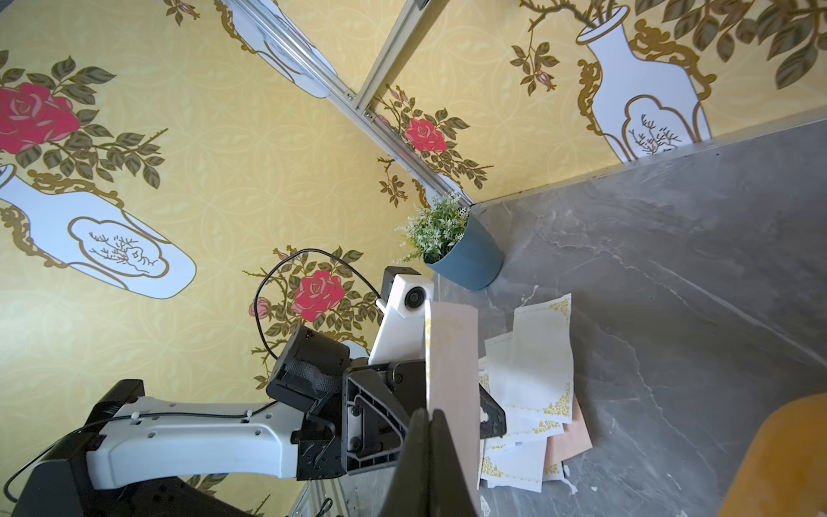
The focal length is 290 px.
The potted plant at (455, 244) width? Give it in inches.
To fit around the potted plant at (455, 244), the fingers should spread 5.0 in.
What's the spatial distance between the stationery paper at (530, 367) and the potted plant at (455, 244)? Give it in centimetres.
In the real scene, the stationery paper at (530, 367) and the potted plant at (455, 244) are separated by 22.3 cm, point to point.
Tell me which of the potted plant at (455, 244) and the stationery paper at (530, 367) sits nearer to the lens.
When the potted plant at (455, 244) and the stationery paper at (530, 367) are compared by distance to the camera, the closer is the stationery paper.
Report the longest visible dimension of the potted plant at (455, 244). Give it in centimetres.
The actual length of the potted plant at (455, 244) is close to 19.0 cm.
